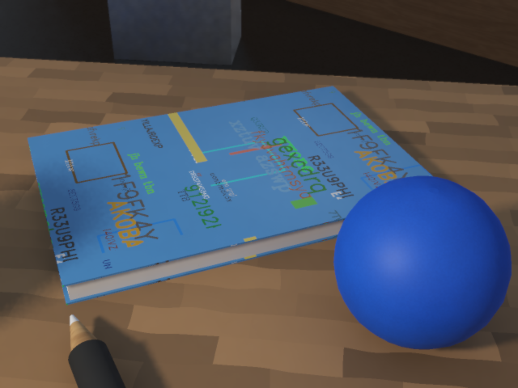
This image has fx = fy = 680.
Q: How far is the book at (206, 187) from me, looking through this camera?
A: 0.367 m
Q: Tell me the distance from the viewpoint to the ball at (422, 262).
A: 0.247 m
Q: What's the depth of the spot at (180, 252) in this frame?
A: 0.322 m
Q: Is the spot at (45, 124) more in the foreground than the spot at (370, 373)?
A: no
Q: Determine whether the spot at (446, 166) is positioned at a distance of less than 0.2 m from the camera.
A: no
